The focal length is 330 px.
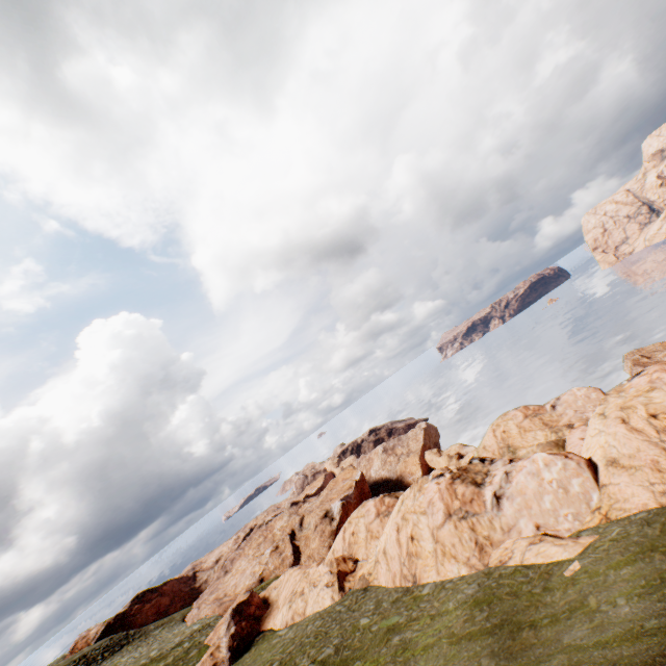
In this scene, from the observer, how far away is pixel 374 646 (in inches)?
736

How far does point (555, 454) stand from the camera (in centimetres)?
2350

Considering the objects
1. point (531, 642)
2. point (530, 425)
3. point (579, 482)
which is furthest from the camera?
point (530, 425)

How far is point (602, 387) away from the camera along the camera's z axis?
60.6 m

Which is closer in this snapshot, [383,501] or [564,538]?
[564,538]

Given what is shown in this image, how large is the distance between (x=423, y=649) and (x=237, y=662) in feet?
71.6

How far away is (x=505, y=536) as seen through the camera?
22.3 metres

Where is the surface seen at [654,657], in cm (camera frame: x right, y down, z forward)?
(731, 738, 759)

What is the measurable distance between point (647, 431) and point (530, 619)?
561 inches

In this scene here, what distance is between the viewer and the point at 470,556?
22812 millimetres

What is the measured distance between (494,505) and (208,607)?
4978 cm

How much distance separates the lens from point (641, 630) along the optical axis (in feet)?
30.0

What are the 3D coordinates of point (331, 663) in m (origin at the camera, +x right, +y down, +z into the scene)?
(-0.09, 18.74, 18.89)

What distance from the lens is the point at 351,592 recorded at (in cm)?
2892

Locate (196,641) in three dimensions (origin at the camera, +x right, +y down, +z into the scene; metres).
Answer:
(-15.68, 35.35, 38.16)

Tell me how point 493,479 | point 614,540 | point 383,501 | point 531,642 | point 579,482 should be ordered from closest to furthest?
point 531,642 → point 614,540 → point 579,482 → point 493,479 → point 383,501

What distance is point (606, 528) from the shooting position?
18.7m

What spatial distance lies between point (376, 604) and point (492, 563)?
899 cm

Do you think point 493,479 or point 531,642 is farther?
point 493,479

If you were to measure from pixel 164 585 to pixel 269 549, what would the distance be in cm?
3376

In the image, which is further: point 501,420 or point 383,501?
point 501,420

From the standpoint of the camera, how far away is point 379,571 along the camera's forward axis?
2859 cm

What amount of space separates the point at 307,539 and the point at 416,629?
4317 cm
